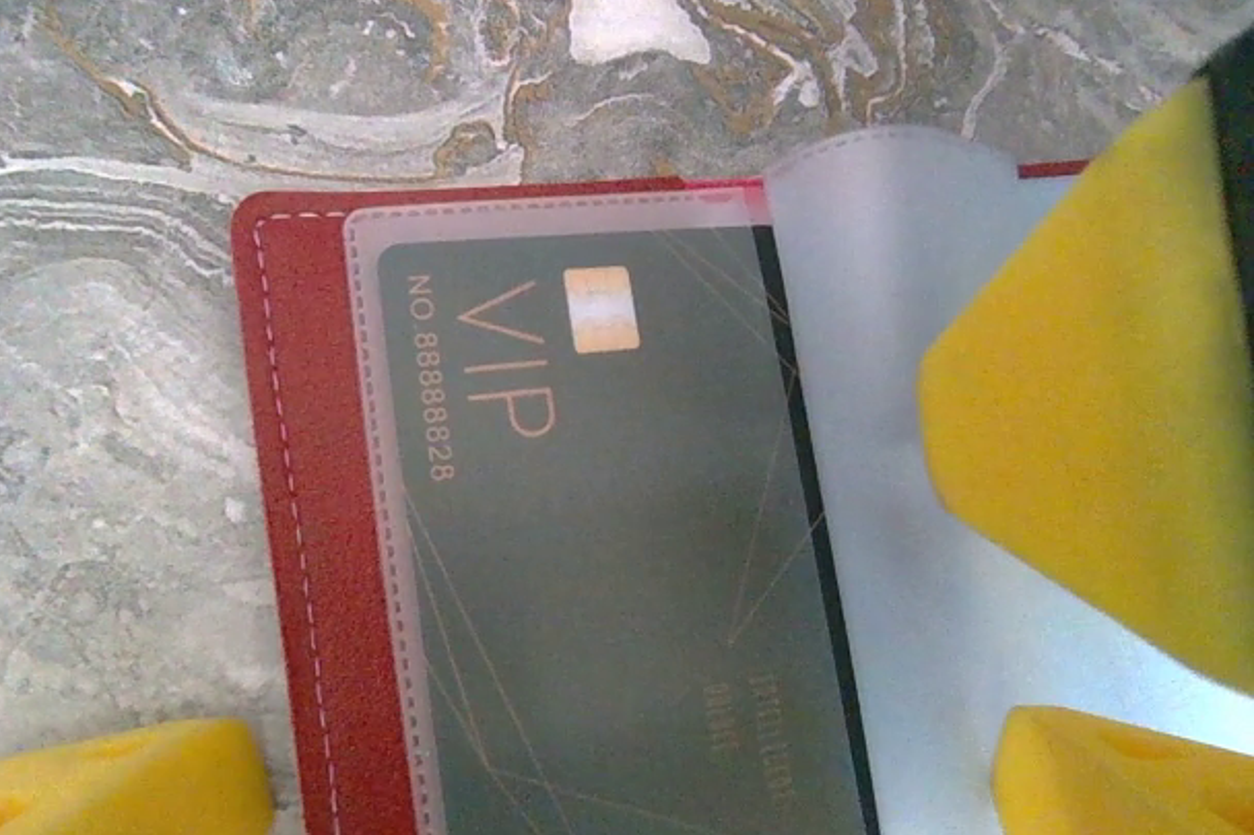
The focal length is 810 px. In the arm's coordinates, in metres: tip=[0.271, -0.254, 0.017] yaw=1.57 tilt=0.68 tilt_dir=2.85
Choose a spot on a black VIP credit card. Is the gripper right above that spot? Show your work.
Black VIP credit card: at (646, 730)
Spot straight below the gripper: (614, 752)
Offset right in the image ≈ 0.004 m
Offset up in the image ≈ 0.003 m
Image right, in the arm's axes = (cos(yaw), sin(yaw)) = (cos(1.57), sin(1.57)) = (0.001, 1.000)
Image up, in the arm's axes = (-sin(yaw), cos(yaw)) = (-1.000, 0.001)
Move = offset right × image right + offset up × image up = 0.004 × (0.001, 1.000) + 0.003 × (-1.000, 0.001) = (-0.003, 0.004) m
Target = tip + move = (0.271, -0.254) + (-0.003, 0.004) = (0.268, -0.250) m
Length of the move = √((-0.003)² + 0.004²) = 0.005 m
Lined up (within 0.02 m)? 0.005 < 0.02, so yes
